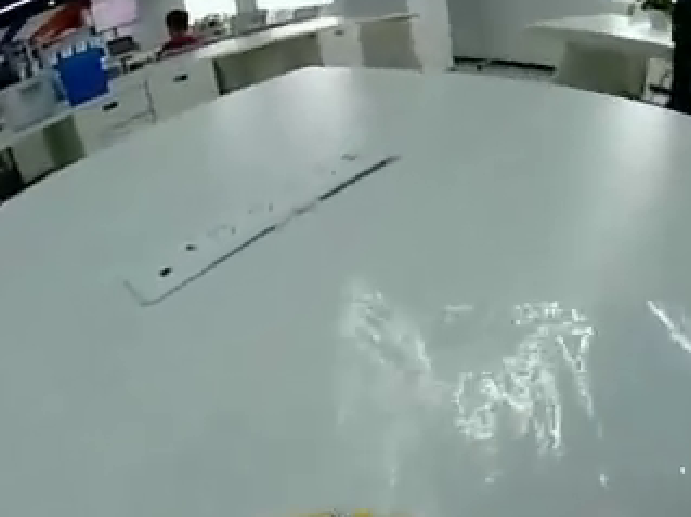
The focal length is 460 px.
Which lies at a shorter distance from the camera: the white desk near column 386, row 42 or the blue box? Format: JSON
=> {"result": "blue box"}
